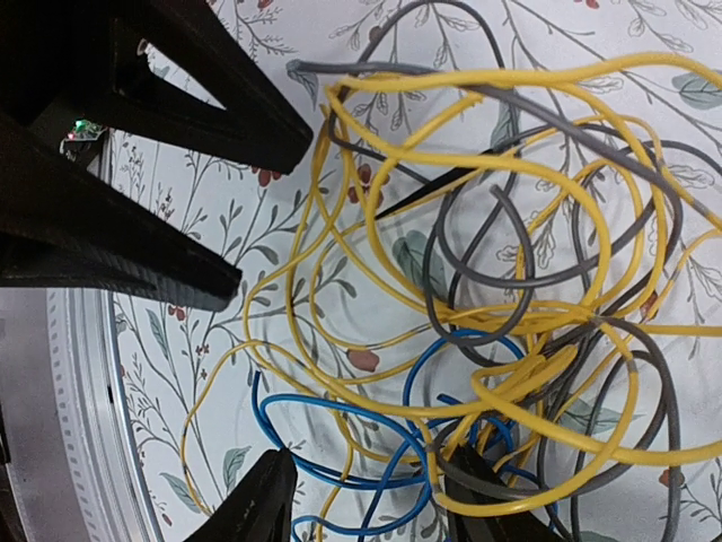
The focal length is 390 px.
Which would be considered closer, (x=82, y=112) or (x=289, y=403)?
(x=82, y=112)

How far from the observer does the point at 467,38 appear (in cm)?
11.1

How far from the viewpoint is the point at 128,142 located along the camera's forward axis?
20.7 cm

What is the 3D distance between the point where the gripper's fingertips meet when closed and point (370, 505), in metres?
0.03

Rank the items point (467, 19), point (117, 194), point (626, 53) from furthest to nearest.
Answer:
point (467, 19) → point (626, 53) → point (117, 194)

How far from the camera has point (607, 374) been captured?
84mm

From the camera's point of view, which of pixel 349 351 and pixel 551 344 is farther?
pixel 349 351

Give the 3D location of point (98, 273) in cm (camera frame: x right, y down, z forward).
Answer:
(-5.6, 0.1, 6.8)

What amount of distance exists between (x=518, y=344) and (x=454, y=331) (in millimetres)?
18

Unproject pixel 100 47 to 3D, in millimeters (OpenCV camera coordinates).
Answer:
(-65, -55, 69)

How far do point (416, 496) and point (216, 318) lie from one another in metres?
0.10

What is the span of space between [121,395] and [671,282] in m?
0.25

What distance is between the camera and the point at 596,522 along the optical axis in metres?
0.08

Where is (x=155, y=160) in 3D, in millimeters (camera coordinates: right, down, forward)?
(-114, -59, 185)

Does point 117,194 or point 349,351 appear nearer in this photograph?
point 117,194

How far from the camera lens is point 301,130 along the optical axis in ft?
0.27

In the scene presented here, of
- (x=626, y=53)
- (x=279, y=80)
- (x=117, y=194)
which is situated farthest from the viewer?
(x=279, y=80)

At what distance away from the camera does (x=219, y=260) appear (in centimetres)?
6.4

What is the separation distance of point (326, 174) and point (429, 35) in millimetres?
62

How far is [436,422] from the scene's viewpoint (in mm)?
100

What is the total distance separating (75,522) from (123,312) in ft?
0.78

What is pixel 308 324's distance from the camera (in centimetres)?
12.7

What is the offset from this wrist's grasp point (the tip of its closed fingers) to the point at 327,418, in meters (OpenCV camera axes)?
(-0.013, -0.003, 0.027)

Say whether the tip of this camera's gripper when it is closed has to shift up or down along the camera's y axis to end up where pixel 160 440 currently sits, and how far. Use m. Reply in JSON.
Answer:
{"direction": "down", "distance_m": 0.034}

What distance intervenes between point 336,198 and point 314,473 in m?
0.09

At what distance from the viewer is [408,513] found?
0.330 feet

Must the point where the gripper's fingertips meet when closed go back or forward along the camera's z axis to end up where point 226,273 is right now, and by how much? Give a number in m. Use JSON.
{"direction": "back", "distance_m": 0.029}
